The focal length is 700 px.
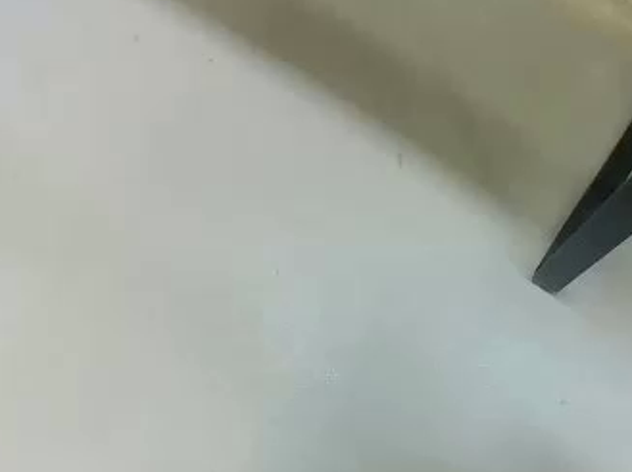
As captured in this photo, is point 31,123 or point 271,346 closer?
point 271,346

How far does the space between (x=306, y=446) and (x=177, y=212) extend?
9.7 centimetres

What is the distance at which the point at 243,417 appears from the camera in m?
0.235

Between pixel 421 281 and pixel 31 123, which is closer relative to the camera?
pixel 421 281

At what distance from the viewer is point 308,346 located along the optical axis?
23.9 cm

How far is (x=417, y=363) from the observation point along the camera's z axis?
9.19 inches

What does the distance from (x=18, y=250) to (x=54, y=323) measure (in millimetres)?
34

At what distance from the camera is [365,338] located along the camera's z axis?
237 mm

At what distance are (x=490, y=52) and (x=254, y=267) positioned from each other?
122mm

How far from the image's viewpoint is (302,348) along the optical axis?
239mm

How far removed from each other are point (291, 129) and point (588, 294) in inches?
4.89

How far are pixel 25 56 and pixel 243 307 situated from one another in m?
0.150

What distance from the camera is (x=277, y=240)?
24.9 centimetres

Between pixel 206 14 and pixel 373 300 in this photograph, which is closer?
pixel 373 300

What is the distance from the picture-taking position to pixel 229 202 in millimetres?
255

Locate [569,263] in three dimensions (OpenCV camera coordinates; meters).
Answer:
(0.078, 0.008, 0.206)

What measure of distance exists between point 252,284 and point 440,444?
0.086 metres

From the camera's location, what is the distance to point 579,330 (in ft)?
0.755

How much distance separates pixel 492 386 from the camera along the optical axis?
0.229m

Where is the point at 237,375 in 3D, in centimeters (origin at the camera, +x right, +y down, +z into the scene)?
(-2.8, 4.8, 23.9)

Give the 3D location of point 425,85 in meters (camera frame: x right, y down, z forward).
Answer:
(0.040, -0.058, 0.259)
